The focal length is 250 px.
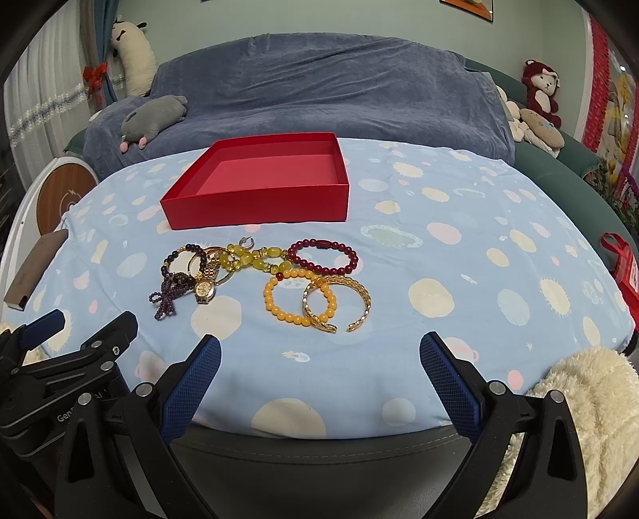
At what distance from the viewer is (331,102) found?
105.6cm

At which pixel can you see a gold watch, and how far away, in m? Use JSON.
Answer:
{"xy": [205, 289], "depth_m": 0.219}

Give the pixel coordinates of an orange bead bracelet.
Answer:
(295, 317)

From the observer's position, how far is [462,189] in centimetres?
38.0

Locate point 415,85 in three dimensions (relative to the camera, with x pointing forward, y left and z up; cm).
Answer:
(102.0, -52.6, 101.5)

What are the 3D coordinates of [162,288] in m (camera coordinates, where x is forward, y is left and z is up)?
(0.219, 0.165, -0.020)

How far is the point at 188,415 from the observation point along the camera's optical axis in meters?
0.071

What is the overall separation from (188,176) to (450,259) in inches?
15.17

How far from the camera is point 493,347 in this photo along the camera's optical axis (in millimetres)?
175

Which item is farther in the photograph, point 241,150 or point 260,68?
point 260,68

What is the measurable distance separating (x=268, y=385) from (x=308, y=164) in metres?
0.380

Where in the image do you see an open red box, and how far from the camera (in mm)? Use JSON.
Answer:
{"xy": [255, 205], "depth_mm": 278}

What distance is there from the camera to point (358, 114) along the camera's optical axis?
929mm

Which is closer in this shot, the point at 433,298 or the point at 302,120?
the point at 433,298

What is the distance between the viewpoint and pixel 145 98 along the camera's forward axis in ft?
3.348

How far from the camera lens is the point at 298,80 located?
3.427 feet

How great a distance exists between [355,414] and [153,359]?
0.565ft

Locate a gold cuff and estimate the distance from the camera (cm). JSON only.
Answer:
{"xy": [359, 288], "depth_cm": 22.5}

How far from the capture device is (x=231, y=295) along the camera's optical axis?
0.731ft

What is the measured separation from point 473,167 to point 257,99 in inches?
45.28

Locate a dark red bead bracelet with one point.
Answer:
(323, 243)
